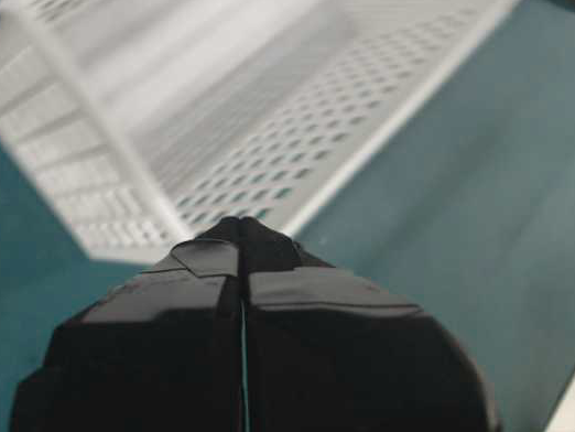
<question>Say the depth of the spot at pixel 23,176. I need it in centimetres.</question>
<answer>Maybe 34.5 cm.</answer>
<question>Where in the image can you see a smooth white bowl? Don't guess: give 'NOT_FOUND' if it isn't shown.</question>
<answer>NOT_FOUND</answer>
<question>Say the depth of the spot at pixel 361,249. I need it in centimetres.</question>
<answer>Roughly 46.5 cm.</answer>
